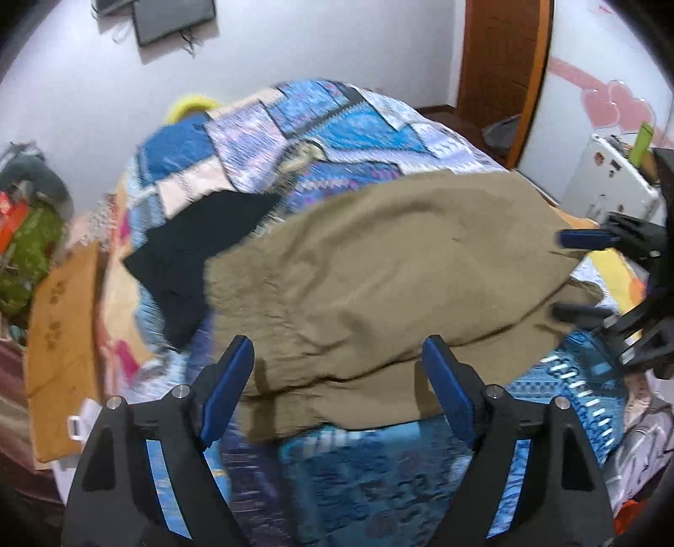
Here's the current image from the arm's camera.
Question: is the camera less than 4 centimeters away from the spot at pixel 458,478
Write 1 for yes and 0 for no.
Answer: 0

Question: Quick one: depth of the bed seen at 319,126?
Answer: 57.2 centimeters

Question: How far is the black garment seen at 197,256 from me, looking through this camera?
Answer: 37.1 centimeters

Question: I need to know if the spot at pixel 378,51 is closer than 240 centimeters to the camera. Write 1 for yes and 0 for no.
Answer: 1

